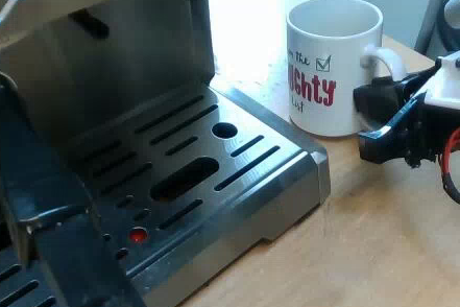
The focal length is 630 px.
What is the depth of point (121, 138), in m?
0.44
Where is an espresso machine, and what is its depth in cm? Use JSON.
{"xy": [126, 172], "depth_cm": 42.0}
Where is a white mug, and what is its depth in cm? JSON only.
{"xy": [337, 44], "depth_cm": 48.8}
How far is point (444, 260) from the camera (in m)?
0.48
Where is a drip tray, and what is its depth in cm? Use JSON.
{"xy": [195, 178], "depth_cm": 43.6}
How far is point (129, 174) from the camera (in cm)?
42.0
